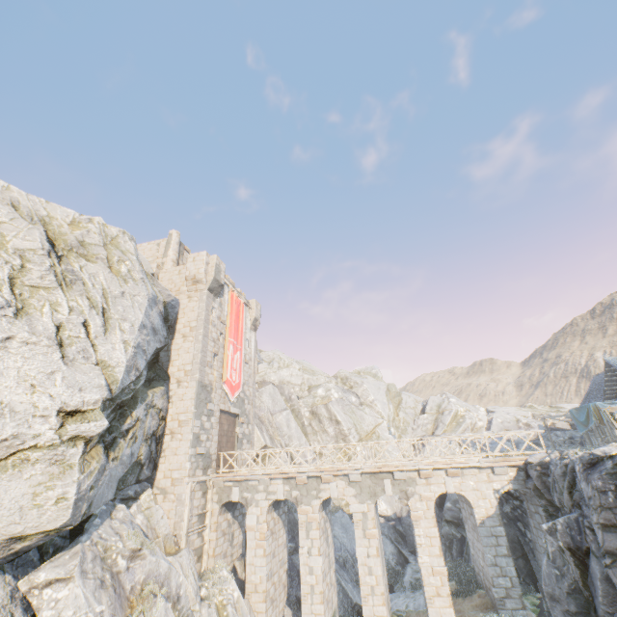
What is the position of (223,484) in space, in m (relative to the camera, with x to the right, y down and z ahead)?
(-5.09, 10.51, 18.42)

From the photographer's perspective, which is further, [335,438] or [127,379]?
[335,438]

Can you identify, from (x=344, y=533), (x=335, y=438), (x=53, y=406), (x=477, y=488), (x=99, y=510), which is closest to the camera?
(x=53, y=406)

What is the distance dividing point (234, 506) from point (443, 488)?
12882 millimetres

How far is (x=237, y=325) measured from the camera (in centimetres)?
2561

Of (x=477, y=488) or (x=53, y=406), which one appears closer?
(x=53, y=406)

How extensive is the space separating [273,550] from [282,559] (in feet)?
6.23

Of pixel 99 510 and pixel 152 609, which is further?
pixel 99 510

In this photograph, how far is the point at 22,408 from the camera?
377 inches

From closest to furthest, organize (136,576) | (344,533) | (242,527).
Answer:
(136,576) < (242,527) < (344,533)

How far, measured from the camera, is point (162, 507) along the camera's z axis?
16.4 m

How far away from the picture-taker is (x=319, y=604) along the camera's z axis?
15148mm

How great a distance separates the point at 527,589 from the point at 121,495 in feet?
70.5

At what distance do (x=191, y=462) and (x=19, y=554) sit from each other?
8.87m

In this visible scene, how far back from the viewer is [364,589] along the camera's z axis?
15.0 meters

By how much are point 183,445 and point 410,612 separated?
15208 millimetres

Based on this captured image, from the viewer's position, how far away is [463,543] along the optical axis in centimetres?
2377

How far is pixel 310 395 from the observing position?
36.7 m

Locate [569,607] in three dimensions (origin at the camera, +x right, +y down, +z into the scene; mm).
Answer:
(9193, 10552, 10875)

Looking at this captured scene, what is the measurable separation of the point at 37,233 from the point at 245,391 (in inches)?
678

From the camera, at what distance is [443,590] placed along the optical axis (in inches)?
563

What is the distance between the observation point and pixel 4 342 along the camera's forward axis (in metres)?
9.98

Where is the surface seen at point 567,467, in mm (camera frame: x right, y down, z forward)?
(10010, 6133, 11930)
